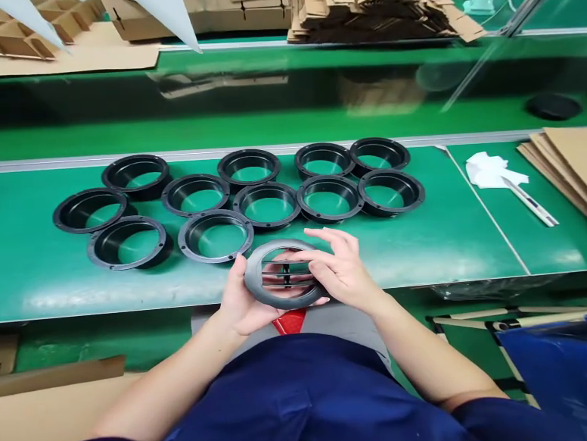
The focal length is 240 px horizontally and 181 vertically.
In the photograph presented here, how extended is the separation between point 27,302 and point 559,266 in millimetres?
951

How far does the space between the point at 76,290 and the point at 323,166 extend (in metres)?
0.556

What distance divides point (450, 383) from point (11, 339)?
5.644ft

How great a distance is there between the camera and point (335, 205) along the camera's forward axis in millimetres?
485

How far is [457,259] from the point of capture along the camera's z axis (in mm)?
428

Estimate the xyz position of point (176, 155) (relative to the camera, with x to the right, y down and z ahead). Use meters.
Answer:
(-0.235, -0.173, 0.490)

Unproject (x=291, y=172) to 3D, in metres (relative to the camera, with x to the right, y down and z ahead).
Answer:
(-0.005, -0.140, 0.544)

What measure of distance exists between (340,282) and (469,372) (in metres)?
0.208

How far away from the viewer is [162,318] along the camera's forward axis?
1061 mm

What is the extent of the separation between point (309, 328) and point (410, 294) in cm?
72.9

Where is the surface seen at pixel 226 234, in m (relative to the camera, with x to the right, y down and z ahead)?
(-0.125, 0.035, 0.453)

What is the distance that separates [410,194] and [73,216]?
631mm

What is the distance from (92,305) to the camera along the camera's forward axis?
0.380 meters

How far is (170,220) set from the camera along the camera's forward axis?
460 millimetres

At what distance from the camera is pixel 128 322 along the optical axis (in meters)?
1.057

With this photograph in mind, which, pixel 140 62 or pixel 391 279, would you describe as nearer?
pixel 391 279

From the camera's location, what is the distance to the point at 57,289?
0.404 m

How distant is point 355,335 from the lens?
0.516 metres

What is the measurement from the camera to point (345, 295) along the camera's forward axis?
29.7 cm
